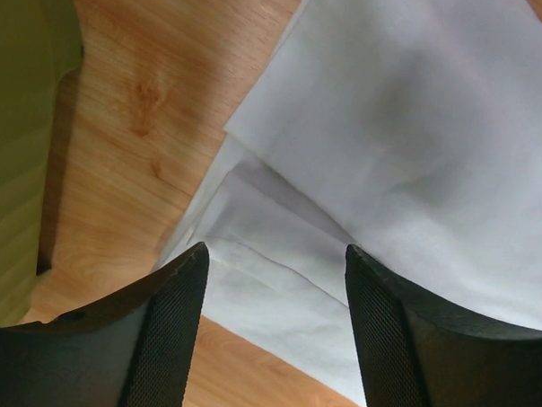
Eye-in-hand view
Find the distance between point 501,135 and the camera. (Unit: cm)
13.5 centimeters.
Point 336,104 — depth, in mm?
143 millimeters.
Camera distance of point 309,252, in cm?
17.4 centimeters.
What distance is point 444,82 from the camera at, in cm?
13.1 centimeters.
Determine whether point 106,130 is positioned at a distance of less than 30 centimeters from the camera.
Yes.
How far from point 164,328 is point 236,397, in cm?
18.2 centimeters.
